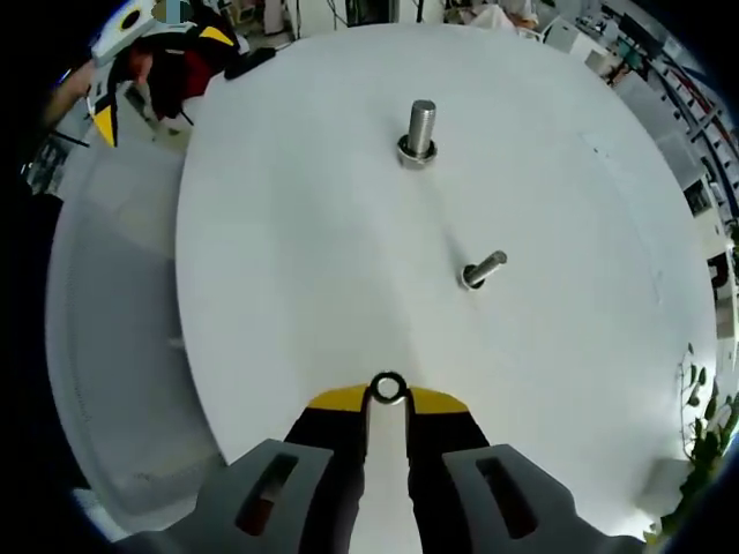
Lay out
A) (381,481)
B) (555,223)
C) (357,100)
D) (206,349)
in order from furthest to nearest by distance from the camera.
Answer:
1. (357,100)
2. (555,223)
3. (206,349)
4. (381,481)

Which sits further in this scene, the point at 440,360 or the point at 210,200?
the point at 210,200

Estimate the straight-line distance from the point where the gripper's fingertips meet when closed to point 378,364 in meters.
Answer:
0.045

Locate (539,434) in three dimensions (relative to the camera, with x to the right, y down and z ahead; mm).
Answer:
(143, 135, 151)

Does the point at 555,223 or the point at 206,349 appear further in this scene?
the point at 555,223

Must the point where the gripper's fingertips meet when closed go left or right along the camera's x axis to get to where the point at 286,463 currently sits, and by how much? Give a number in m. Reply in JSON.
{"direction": "left", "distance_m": 0.029}

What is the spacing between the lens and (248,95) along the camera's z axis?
0.824 ft

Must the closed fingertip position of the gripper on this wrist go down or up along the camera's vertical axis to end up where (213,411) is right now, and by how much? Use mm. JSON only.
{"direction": "down", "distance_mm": 54}

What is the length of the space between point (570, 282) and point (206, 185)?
395mm

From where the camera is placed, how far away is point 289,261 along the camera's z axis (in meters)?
0.189

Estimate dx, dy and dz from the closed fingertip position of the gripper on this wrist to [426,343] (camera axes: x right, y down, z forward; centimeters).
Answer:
(3.1, -1.7, 4.8)

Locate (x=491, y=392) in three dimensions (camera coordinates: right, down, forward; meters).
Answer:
(0.088, 0.086, 0.163)

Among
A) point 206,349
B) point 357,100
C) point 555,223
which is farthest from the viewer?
point 357,100

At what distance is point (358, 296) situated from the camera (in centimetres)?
18.2

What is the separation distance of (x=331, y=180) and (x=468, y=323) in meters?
0.168

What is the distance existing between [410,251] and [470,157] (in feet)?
0.401

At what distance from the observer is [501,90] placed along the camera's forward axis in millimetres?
244

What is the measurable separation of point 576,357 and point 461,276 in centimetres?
14.3

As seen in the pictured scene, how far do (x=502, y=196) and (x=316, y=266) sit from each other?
0.179m

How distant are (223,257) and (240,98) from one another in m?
0.274

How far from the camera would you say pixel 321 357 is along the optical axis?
0.172 meters

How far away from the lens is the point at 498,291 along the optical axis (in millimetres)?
180

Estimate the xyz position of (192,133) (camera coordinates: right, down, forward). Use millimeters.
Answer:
(-284, -228, 240)

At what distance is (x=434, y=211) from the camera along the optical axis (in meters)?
0.196

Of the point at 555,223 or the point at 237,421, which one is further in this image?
the point at 555,223

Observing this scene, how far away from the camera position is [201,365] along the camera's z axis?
0.170 meters

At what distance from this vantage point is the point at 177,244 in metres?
0.197
